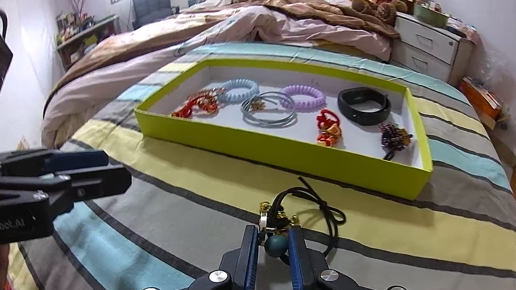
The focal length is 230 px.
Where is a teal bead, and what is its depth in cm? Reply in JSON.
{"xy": [275, 246], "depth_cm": 11.8}
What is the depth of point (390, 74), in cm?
31.6
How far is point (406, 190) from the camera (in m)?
0.149
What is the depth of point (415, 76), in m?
0.315
